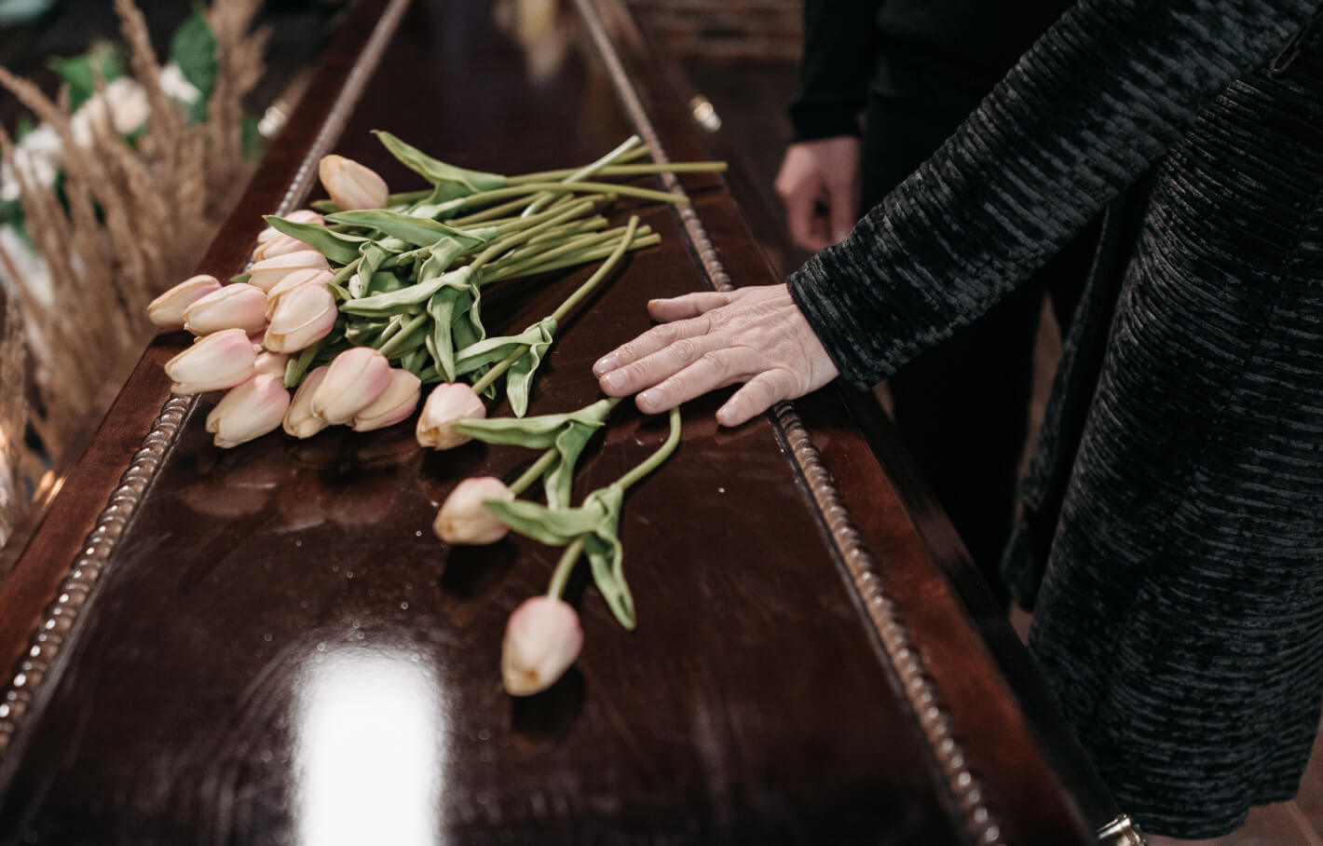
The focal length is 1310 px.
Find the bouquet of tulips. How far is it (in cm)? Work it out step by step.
Position in the image: (399, 295)
Edge pixels: (172, 387), (720, 164)
Size in the image = √((720 - 172)² + (387 - 164)²) = 592 px
Real size ≈ 38.0 cm
Depth = focal length × real size / size in the image = 1310 × 38.0 / 592 = 84.1 cm
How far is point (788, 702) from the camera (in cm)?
65.6
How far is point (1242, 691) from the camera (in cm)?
94.6
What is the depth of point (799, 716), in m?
0.650
